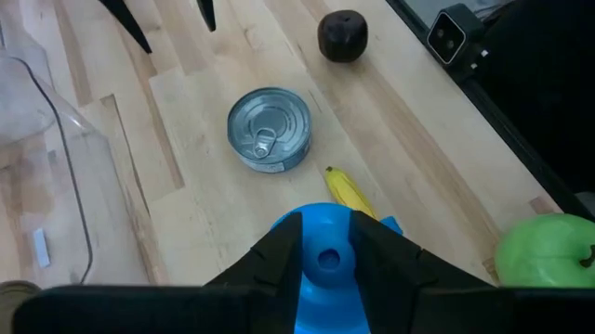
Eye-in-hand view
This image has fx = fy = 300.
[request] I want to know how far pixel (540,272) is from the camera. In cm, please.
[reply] Pixel (540,272) sits about 20.9 centimeters away.
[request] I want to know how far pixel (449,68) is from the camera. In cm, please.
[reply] Pixel (449,68) sits about 33.6 centimeters away.
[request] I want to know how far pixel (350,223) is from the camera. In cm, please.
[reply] Pixel (350,223) sits about 10.3 centimeters away.
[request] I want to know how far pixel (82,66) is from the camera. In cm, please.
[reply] Pixel (82,66) sits about 37.8 centimeters away.
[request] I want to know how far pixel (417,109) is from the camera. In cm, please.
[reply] Pixel (417,109) sits about 32.9 centimeters away.
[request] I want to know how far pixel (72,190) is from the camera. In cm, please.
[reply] Pixel (72,190) sits about 31.8 centimeters away.
